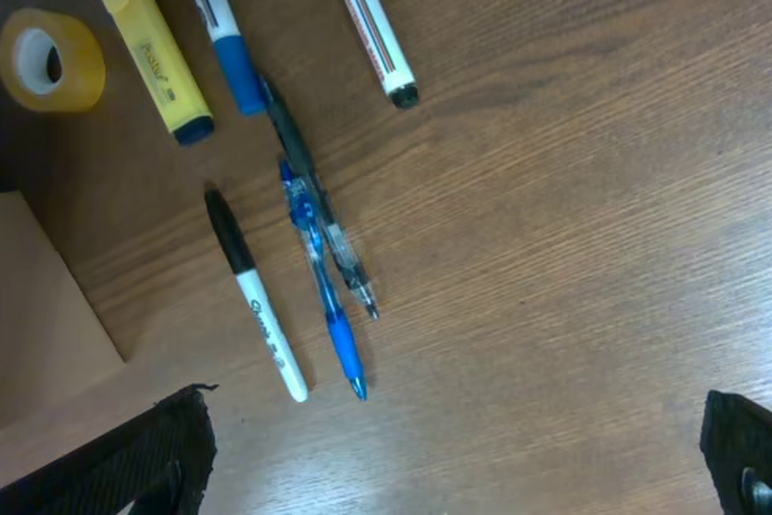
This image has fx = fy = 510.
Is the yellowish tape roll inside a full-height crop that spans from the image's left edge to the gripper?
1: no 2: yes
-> 2: yes
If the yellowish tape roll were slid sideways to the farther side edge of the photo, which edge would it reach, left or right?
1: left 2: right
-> 2: right
